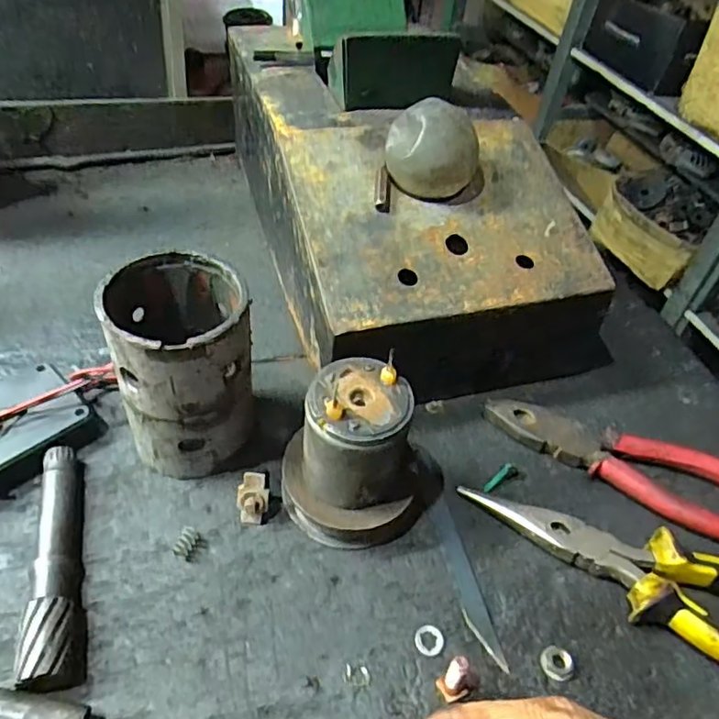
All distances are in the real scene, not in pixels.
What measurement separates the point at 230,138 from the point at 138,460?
0.386 m

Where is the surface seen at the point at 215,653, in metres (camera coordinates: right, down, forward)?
(-0.066, 0.135, 0.277)

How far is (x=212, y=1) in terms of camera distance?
93.7 centimetres

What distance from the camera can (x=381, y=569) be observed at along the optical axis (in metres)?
0.311

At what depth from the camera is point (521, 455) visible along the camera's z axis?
0.369 meters

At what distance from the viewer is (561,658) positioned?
0.934ft

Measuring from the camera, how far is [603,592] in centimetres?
31.3

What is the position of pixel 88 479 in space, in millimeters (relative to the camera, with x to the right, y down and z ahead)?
(-148, 65, 330)

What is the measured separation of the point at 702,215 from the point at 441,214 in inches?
45.44

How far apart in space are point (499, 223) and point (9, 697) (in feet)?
1.134

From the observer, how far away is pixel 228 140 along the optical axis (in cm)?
60.8

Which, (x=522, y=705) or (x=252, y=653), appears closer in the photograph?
(x=522, y=705)

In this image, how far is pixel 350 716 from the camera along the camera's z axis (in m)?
0.264

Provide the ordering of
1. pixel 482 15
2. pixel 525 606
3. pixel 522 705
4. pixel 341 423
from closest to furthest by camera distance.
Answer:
pixel 522 705, pixel 341 423, pixel 525 606, pixel 482 15

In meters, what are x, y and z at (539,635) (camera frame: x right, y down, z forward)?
(0.088, 0.135, 0.295)

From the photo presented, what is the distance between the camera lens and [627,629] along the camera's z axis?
301 millimetres

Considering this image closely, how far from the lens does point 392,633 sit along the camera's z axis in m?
0.290

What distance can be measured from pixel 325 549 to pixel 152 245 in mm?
300

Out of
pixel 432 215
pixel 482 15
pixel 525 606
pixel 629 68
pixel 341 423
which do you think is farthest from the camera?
pixel 482 15

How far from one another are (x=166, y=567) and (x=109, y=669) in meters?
0.049

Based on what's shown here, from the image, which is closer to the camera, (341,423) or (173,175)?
(341,423)

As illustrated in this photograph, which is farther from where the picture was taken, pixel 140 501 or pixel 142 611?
pixel 140 501

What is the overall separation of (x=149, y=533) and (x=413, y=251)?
21.2 cm
